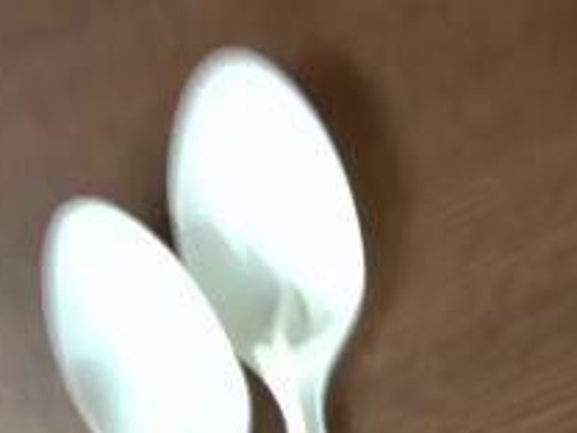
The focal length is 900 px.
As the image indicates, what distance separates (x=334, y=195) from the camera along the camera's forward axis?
7.14 inches

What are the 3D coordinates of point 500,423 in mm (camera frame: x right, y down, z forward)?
(44, 42, 178)

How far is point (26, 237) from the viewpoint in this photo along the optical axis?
20.5cm

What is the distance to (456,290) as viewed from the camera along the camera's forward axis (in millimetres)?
183

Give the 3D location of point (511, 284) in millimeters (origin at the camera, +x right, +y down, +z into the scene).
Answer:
(46, 14, 180)

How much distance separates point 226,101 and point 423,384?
0.070m

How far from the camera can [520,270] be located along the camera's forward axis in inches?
7.08

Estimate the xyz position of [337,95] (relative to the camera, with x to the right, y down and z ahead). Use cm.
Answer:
(1.1, -2.5, 19.1)

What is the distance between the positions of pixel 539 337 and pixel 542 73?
0.176 feet

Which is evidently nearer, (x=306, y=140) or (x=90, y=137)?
(x=306, y=140)

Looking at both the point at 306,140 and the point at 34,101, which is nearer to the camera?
the point at 306,140

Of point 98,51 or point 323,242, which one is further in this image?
point 98,51

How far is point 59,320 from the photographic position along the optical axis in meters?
0.198

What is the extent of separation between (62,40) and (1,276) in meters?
0.052

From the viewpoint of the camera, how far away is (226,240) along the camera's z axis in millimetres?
189

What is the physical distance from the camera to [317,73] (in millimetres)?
193

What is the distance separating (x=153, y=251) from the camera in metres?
0.190

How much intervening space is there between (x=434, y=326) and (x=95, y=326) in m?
0.071

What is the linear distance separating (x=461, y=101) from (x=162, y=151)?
0.064 m

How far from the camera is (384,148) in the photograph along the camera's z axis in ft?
0.618

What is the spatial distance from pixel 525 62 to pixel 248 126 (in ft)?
0.189
